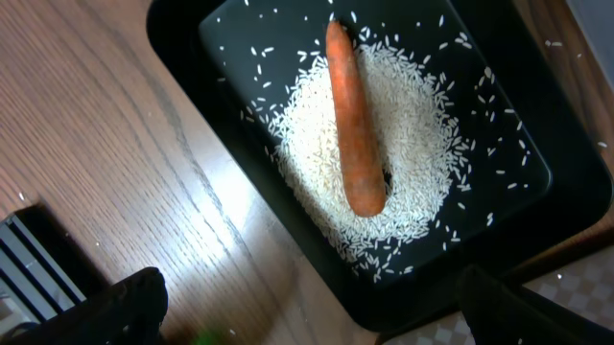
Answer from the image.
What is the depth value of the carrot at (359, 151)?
It's 0.210 m away.
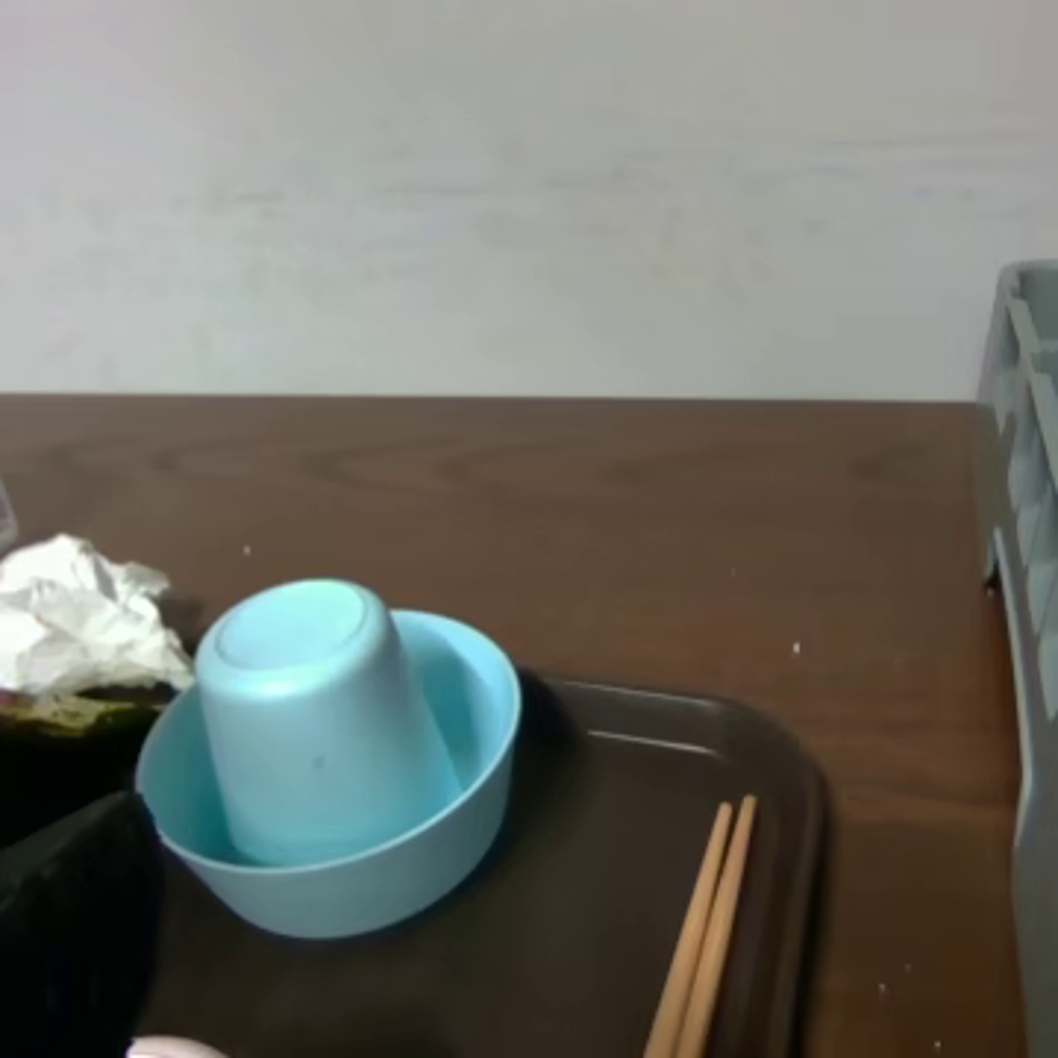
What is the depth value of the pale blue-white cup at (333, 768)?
It's 0.266 m away.
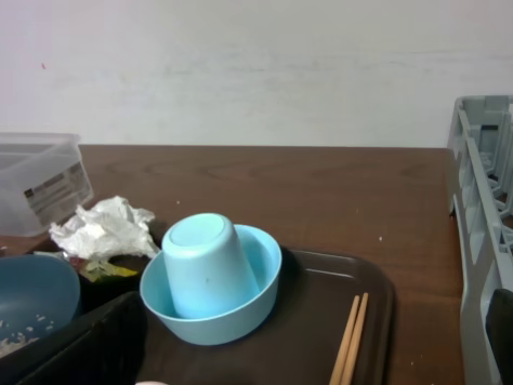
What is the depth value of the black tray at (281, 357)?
It's 0.274 m away.
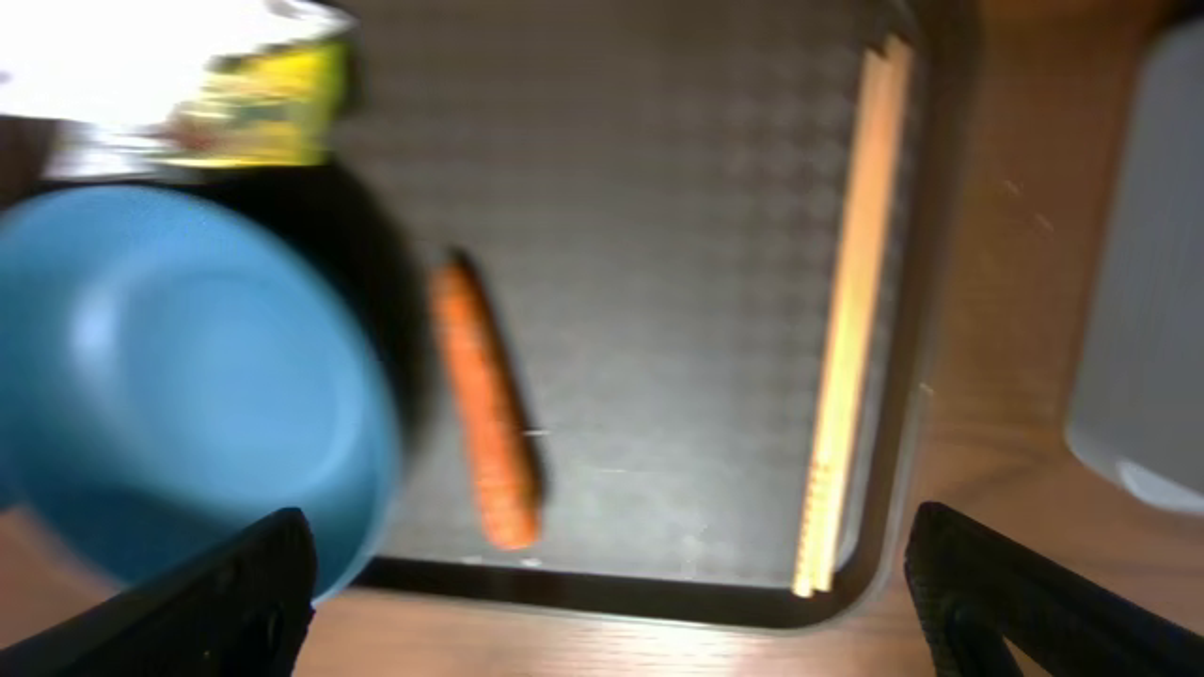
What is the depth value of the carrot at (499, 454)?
It's 0.272 m away.
